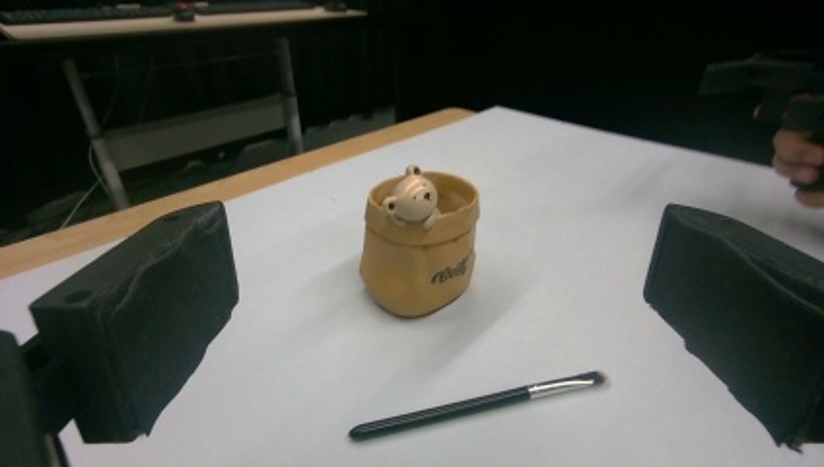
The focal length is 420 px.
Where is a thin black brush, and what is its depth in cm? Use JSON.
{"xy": [477, 403], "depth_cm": 23.3}
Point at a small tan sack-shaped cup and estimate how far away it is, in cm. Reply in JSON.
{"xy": [418, 242], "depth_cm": 26.4}
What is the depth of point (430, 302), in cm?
28.9
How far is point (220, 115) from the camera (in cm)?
163.8
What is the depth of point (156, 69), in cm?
163.3
